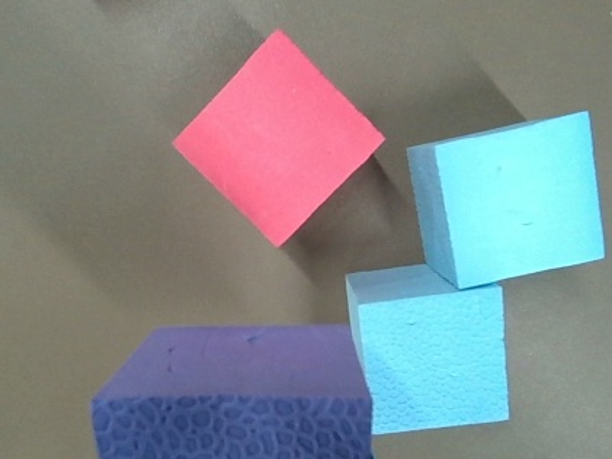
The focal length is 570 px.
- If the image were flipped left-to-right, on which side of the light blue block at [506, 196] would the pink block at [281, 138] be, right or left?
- right
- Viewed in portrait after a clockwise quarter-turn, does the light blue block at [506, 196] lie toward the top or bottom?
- bottom
